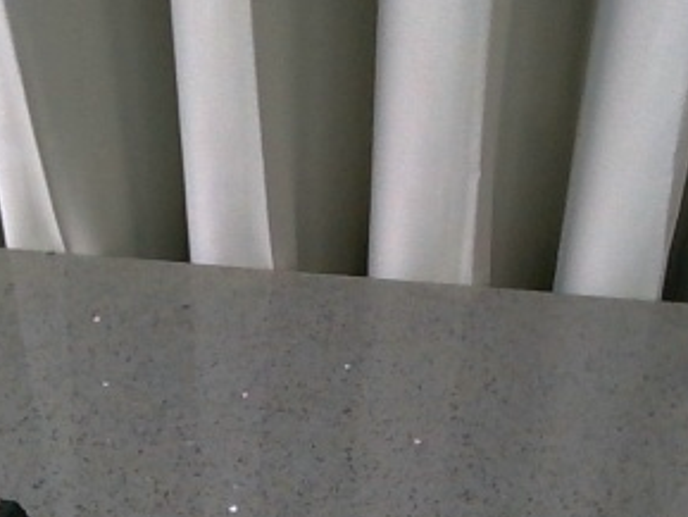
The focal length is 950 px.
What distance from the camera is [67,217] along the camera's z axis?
67.5 cm

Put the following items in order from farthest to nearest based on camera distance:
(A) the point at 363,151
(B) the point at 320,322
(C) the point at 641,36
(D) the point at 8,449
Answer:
1. (A) the point at 363,151
2. (B) the point at 320,322
3. (C) the point at 641,36
4. (D) the point at 8,449

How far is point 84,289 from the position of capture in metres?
0.65

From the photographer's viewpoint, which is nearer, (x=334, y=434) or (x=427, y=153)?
(x=334, y=434)

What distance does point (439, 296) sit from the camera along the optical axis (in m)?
0.66

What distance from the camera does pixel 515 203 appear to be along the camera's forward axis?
66.4cm

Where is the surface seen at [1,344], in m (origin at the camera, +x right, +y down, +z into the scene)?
(-0.213, 0.054, 0.583)

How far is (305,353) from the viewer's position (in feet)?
1.92

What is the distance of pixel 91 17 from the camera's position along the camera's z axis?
0.62 metres

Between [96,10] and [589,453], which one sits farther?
[96,10]

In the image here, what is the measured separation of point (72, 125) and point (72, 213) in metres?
0.07

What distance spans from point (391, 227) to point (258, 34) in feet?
0.53

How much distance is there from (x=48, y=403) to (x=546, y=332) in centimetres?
31.2

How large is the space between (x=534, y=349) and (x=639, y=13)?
20.8cm

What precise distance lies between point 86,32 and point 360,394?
0.30 meters

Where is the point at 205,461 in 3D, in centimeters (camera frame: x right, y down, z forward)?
(-7.2, 10.6, 48.7)

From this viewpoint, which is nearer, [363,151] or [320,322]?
[320,322]

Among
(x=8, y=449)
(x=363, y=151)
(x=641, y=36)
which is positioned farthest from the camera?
(x=363, y=151)

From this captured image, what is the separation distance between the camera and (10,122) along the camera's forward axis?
0.64 metres

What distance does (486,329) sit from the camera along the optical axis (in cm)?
61.5

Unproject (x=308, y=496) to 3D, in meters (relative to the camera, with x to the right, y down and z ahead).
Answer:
(-0.018, 0.119, 0.465)

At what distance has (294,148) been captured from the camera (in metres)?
0.65

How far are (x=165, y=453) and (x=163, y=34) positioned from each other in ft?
0.96
